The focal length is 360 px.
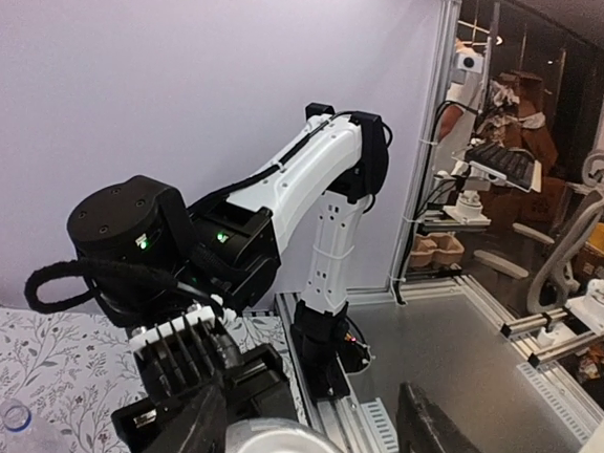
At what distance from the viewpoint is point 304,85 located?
0.634 metres

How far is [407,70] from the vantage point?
0.657 metres

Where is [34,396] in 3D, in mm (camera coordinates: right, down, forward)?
(-456, 291, 444)

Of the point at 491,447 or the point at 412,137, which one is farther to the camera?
the point at 412,137

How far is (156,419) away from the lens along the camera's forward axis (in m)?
0.153

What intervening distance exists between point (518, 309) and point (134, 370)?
130.9 cm

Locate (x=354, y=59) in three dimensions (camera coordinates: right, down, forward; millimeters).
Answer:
(100, -320, 629)

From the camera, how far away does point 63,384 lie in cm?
48.7

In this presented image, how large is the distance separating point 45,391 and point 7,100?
54.7 cm

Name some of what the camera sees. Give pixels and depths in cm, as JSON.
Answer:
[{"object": "white cap", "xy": [277, 449], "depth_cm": 7.3}]

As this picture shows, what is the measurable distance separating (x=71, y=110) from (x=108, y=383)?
0.498 m

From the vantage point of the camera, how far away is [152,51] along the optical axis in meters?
0.549

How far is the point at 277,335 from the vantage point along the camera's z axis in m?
0.696

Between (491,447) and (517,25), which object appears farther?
(517,25)

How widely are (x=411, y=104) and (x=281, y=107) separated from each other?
0.272 meters

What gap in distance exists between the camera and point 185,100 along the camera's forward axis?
60.0cm

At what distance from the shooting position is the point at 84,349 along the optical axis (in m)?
0.573

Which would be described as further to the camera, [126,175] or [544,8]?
[544,8]
